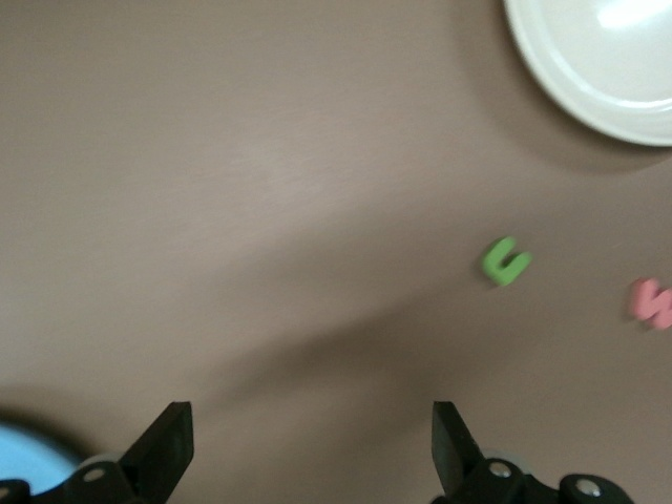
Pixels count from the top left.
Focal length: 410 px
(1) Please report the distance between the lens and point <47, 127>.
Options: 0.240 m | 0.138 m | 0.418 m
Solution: 0.240 m
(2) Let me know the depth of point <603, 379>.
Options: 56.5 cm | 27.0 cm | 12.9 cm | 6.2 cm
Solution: 27.0 cm
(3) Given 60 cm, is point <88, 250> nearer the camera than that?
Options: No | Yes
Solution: Yes
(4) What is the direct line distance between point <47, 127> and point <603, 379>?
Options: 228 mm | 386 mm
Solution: 386 mm
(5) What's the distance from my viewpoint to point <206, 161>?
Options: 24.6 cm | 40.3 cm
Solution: 24.6 cm
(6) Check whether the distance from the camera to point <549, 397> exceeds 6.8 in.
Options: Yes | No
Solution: Yes
